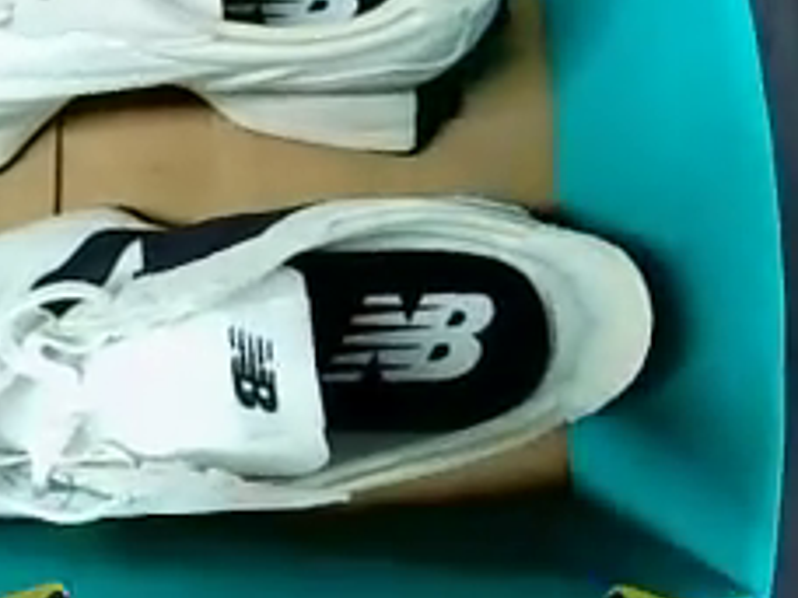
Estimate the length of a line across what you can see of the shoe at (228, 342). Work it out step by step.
True size: about 8.3 cm
Opposite edges: (220, 220), (239, 510)
Size in pixels = sqrt((239 - 220)^2 + (510 - 220)^2) = 291 px
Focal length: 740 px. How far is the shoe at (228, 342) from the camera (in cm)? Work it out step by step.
Distance = focal length * true size / size in pixels = 740 * 8.3 / 291 = 21.1 cm
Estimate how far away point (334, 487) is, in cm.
19.6
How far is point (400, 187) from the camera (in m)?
0.295
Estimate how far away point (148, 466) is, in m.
0.191
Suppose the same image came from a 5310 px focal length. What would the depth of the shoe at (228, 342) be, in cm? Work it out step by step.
Distance = focal length * true size / size in pixels = 5310 * 8.3 / 291 = 151.5 cm
